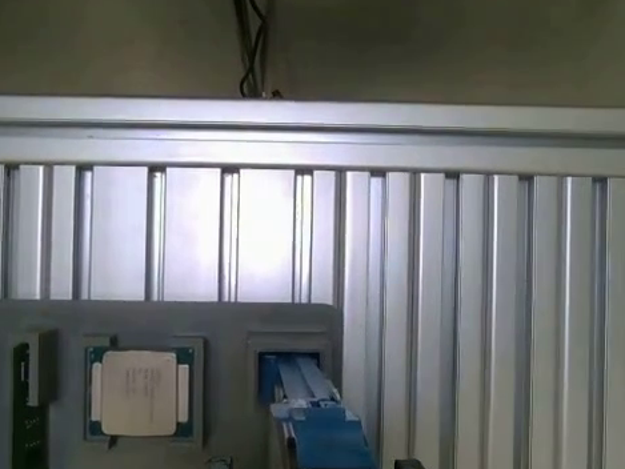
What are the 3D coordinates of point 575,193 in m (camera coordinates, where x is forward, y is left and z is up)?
(0.296, -0.141, 0.021)

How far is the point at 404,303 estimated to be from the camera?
11.11 inches

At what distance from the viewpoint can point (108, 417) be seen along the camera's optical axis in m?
0.246

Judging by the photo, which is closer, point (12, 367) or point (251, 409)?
point (12, 367)

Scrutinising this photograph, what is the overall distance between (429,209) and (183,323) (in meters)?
0.144

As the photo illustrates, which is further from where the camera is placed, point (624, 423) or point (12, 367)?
point (624, 423)

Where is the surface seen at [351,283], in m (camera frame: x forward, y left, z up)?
(0.281, -0.020, -0.026)

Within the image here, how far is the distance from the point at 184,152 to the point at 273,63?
0.933m

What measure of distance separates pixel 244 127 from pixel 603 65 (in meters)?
1.192

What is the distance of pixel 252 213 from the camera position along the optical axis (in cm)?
28.0

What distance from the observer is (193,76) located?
3.761ft

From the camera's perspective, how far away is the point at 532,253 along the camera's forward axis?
29.1 centimetres

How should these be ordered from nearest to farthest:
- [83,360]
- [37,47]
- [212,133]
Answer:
1. [83,360]
2. [212,133]
3. [37,47]

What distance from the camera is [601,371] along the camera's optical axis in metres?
0.287

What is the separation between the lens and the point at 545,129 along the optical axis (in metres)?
0.296

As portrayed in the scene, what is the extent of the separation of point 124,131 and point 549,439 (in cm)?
28.2

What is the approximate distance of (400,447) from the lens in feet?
0.902

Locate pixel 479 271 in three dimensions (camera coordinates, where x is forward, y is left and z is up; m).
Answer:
(0.287, -0.089, -0.020)

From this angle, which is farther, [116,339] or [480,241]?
[480,241]

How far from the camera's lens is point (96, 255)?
0.890 feet

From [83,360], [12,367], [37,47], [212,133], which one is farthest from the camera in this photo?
[37,47]

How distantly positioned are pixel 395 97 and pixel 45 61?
76.3cm

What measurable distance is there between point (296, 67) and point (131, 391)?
1010mm
